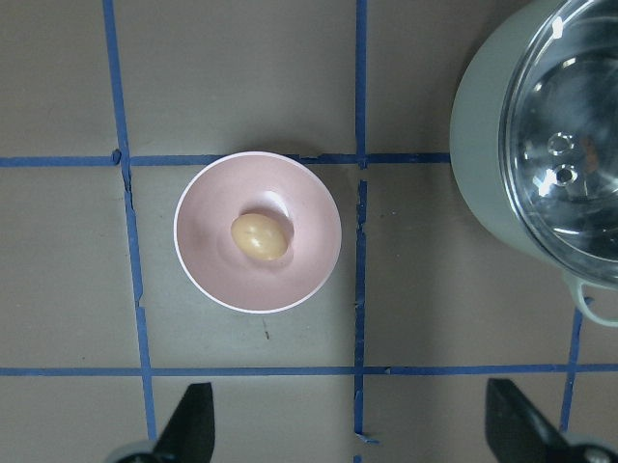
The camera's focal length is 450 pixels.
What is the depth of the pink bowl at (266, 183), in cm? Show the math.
Actual size ≈ 14.8 cm
Opposite edges: (174, 232), (340, 232)
Apparent size = 340 - 174 = 166 px
Depth = focal length * actual size / apparent size = 450 * 14.8 / 166 = 40.1 cm
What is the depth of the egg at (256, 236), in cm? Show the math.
Actual size ≈ 5.2 cm
Opposite edges: (232, 236), (285, 236)
Apparent size = 285 - 232 = 53 px
Depth = focal length * actual size / apparent size = 450 * 5.2 / 53 = 44.2 cm
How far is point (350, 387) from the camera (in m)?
0.510
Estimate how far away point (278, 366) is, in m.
0.505
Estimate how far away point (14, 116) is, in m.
0.440
